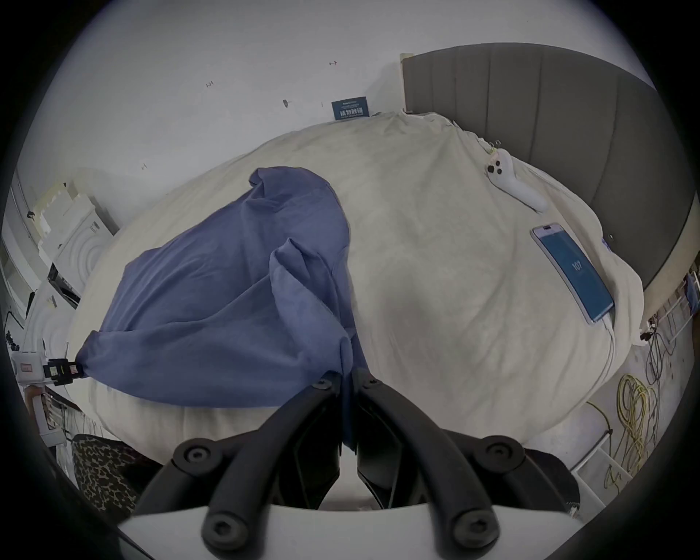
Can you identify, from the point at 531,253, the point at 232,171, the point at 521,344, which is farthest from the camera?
the point at 232,171

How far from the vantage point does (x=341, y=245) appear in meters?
0.250

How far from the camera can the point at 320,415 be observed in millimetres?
67

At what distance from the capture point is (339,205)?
296 millimetres

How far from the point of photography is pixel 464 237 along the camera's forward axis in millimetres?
229

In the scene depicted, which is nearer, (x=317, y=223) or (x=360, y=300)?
(x=360, y=300)

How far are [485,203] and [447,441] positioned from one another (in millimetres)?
321

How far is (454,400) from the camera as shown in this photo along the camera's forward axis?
5.39 inches

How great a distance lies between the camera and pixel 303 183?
1.053ft

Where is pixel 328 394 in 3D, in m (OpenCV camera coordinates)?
(-0.009, 0.048, 0.078)

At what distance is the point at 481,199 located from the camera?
26.3 centimetres

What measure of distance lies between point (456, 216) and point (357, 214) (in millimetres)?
141

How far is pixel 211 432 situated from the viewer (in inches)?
5.79

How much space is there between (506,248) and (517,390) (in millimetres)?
165

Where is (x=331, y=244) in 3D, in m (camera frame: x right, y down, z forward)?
(-0.022, -0.044, 0.249)

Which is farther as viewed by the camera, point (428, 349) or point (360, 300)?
point (360, 300)

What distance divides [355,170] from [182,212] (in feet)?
1.775

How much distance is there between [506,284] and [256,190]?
39.3 centimetres

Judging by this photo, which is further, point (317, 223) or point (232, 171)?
point (232, 171)

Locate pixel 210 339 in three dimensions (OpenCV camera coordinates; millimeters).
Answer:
(-153, 64, 187)

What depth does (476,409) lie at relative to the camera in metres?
0.128

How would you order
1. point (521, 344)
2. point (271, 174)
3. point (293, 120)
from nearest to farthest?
point (521, 344) < point (271, 174) < point (293, 120)

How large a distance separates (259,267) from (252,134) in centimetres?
104.0
